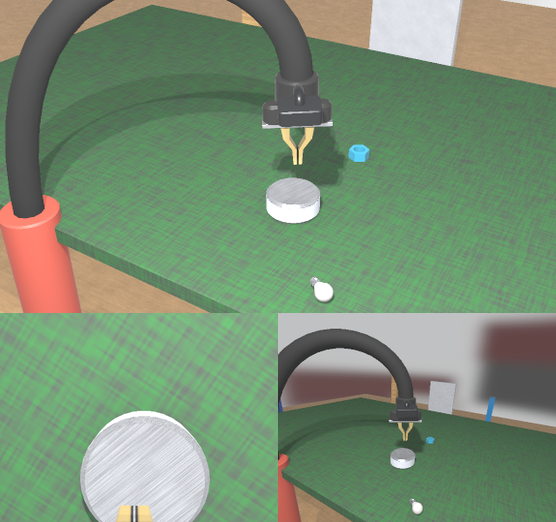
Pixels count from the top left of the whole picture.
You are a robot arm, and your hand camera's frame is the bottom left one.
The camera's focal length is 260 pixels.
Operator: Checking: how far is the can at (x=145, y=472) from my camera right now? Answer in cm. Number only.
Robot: 16.6
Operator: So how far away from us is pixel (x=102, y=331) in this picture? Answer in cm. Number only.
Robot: 18.6
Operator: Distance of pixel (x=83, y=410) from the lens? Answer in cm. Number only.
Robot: 19.5
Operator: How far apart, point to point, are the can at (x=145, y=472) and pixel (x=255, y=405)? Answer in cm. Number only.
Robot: 9.7
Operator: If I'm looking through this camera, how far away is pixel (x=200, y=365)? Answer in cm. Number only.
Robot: 18.9
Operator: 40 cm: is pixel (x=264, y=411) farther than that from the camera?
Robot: no
